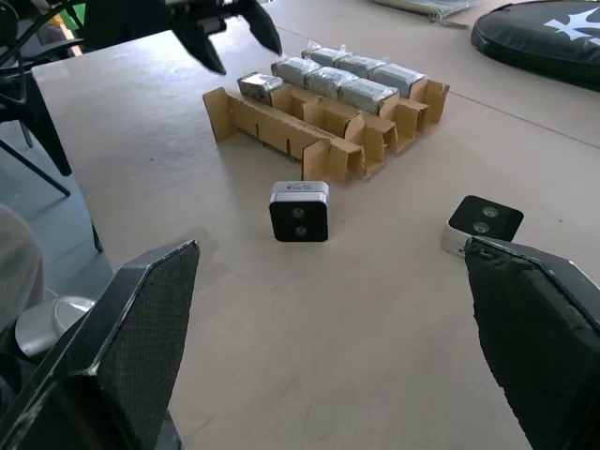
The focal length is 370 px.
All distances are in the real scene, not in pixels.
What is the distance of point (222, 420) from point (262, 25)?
372mm

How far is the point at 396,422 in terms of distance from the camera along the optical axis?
0.578 ft

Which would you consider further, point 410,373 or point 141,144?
point 141,144

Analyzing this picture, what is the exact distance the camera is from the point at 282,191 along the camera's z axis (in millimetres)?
258

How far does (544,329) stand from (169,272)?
0.245 ft

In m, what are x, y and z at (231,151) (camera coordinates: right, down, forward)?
(-0.065, -0.072, 0.372)

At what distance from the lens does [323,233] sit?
26.5 cm

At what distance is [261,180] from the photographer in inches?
13.09

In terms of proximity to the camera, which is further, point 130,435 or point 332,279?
point 332,279

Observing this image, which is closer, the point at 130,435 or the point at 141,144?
the point at 130,435

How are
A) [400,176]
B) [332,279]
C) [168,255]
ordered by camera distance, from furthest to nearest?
[400,176]
[332,279]
[168,255]

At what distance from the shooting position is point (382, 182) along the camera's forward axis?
312 millimetres

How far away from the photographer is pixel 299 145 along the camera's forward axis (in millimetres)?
329

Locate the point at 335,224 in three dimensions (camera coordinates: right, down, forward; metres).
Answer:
(0.030, 0.001, 0.281)

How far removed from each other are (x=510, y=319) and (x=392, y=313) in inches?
5.87

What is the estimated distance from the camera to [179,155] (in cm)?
37.4

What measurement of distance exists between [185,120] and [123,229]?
0.172 m

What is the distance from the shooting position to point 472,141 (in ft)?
1.136

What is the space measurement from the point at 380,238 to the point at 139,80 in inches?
17.12

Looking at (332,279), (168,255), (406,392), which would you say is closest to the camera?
(168,255)

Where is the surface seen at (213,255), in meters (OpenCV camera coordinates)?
(-0.061, 0.023, 0.272)

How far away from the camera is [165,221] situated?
0.304m

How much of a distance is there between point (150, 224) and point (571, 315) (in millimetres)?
294
